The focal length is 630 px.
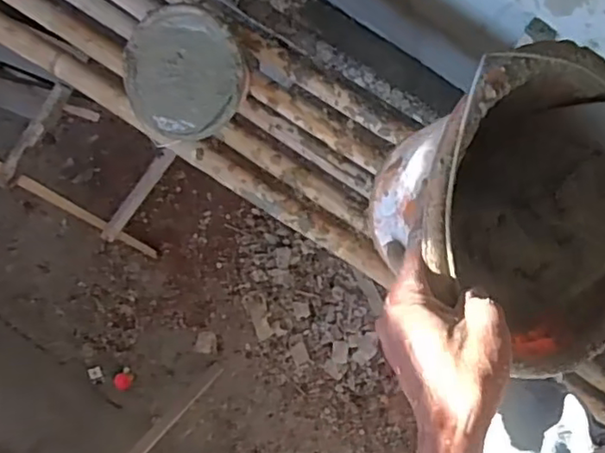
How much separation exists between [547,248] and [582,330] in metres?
0.080

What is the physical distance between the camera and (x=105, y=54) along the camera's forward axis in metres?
1.664

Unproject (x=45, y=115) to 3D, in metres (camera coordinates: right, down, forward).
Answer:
(-0.988, -0.432, 2.679)

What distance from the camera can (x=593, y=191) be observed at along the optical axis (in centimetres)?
53.3

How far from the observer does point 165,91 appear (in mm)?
1405

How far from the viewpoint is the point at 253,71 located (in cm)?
150.2

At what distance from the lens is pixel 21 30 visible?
1.679 m

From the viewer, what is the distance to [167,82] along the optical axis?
1400 millimetres

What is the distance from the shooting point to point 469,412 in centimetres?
35.6

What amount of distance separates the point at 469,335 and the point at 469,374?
0.084ft

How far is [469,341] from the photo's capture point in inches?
14.78

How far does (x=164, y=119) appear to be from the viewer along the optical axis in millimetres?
1400

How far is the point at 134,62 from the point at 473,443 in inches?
48.77

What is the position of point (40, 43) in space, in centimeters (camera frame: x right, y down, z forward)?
(-62.7, -44.6, 168.2)

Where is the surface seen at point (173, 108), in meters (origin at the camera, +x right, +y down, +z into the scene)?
(-0.263, -0.249, 1.406)

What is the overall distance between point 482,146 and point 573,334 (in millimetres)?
185
